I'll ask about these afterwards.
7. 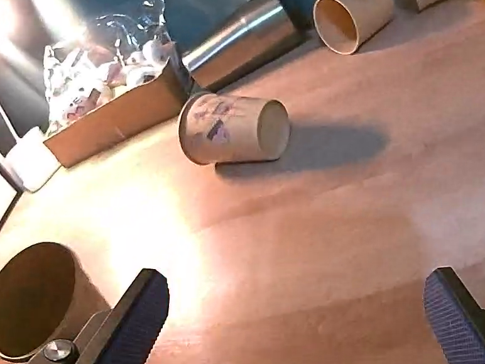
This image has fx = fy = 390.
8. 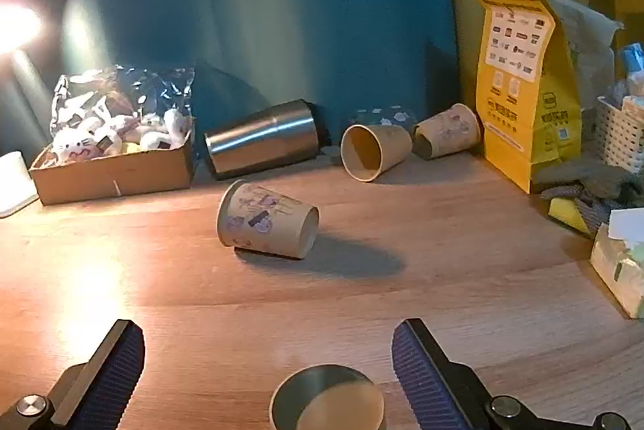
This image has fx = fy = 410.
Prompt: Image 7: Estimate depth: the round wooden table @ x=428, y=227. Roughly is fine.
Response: about 0.23 m

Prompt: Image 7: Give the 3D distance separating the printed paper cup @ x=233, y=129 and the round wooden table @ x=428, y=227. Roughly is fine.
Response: about 0.18 m

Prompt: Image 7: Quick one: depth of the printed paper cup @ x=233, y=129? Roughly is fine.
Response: about 0.32 m

